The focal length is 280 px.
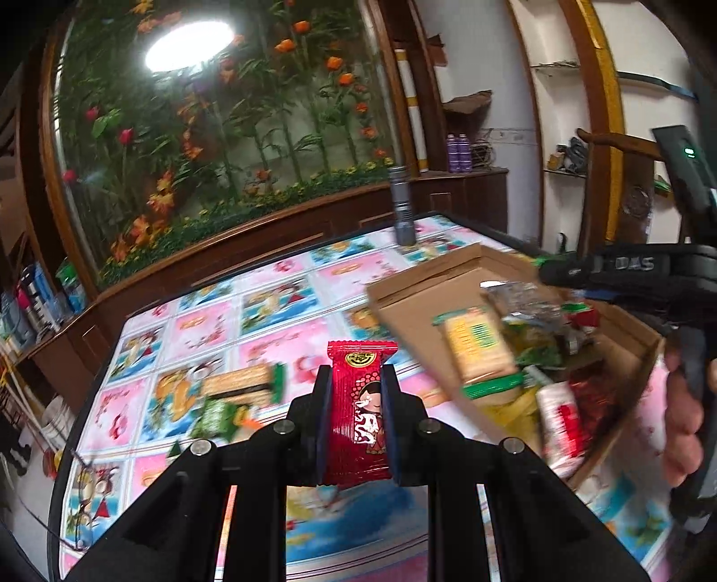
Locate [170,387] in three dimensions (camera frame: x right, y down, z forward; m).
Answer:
(-0.248, 0.115, 0.293)

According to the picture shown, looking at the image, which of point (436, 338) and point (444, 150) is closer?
point (436, 338)

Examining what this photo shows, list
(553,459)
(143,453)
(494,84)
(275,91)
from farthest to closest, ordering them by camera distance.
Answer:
1. (494,84)
2. (275,91)
3. (143,453)
4. (553,459)

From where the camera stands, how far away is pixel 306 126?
1123 millimetres

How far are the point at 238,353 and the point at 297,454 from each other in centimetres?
29.5

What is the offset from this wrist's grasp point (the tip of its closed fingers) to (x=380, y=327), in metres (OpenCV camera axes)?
(0.028, -0.004, 0.193)

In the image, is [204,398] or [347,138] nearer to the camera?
[204,398]

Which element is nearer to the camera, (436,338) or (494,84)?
(436,338)

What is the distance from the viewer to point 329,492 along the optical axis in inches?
6.61

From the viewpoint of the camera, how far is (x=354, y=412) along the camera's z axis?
10.4cm

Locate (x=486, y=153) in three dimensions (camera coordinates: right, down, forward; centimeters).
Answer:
(78.8, -90.2, 136.7)

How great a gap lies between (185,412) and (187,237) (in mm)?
1089

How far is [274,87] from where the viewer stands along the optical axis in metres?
0.95

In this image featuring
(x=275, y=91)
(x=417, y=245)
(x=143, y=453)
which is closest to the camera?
(x=143, y=453)

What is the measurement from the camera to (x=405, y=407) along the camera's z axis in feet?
0.30

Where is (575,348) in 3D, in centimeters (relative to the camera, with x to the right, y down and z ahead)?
(19.3, 4.1, 18.5)

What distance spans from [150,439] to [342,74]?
1548 millimetres

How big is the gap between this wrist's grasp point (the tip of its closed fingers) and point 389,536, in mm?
122

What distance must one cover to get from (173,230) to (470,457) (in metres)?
1.36

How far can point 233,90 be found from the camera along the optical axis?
875 mm

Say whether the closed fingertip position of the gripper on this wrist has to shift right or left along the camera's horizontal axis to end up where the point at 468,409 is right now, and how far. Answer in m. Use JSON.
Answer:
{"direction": "right", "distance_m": 0.086}

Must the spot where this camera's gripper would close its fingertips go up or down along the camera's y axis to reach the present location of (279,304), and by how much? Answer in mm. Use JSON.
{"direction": "up", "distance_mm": 30}

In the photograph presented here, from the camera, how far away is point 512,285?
291mm

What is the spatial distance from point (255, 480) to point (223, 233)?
4.034ft

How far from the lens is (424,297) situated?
355mm

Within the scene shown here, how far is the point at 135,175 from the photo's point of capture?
2.787ft

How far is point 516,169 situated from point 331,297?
5.087 ft
